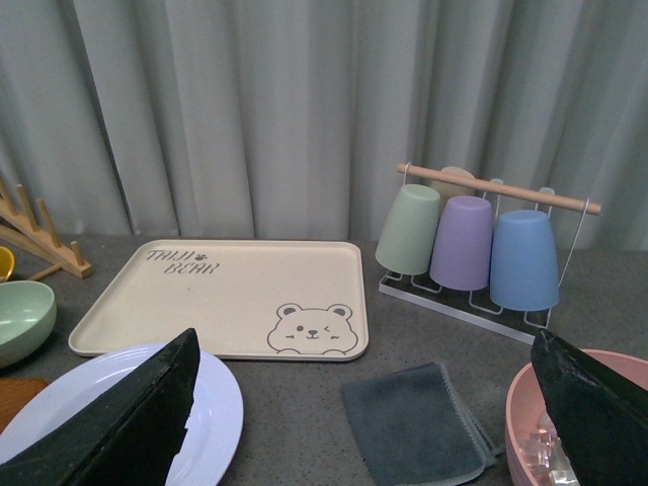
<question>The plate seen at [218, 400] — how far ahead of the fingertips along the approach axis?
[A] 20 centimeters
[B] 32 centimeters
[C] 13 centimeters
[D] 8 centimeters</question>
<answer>[A] 20 centimeters</answer>
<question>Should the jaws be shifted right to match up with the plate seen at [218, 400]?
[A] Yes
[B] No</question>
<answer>[B] No</answer>
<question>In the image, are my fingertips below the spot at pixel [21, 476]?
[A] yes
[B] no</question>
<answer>[B] no</answer>
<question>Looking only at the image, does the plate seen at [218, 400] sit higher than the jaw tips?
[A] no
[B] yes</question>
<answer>[A] no</answer>
